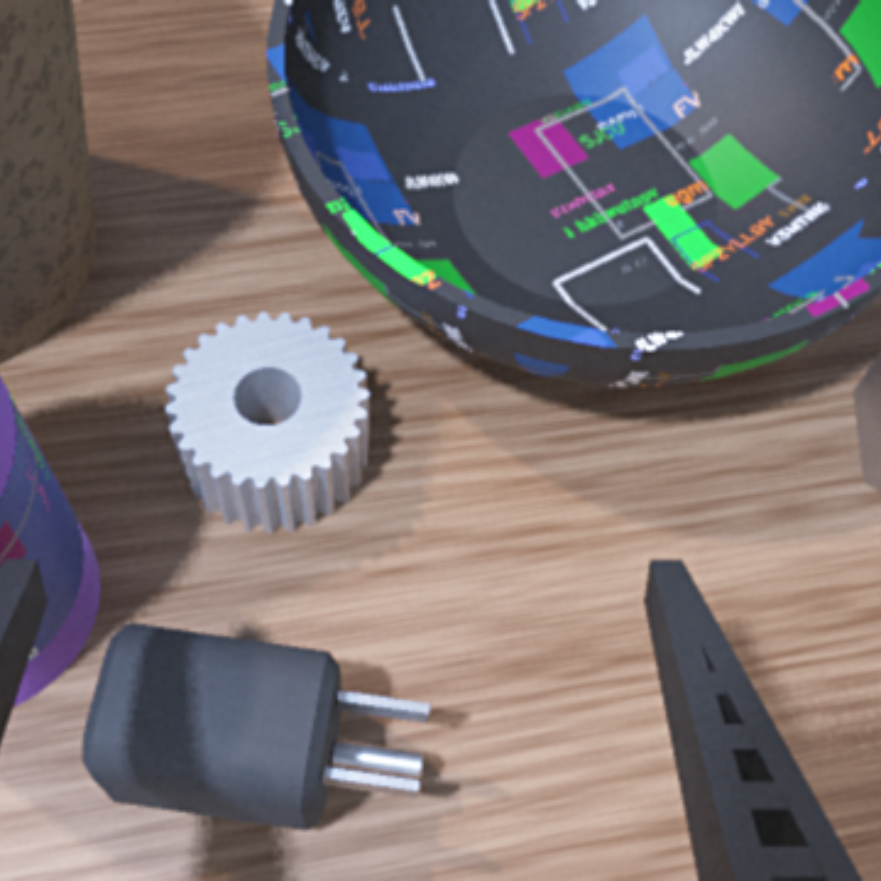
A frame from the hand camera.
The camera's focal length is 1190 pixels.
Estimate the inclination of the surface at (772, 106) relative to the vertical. 55 degrees.
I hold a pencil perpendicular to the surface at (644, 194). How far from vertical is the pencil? 0 degrees.
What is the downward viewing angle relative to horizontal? 62 degrees.
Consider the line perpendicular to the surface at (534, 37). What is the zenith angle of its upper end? 32 degrees.
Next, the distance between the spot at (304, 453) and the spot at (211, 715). 5.5 cm.
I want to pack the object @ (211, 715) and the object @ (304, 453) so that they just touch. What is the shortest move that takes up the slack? 3.0 cm.
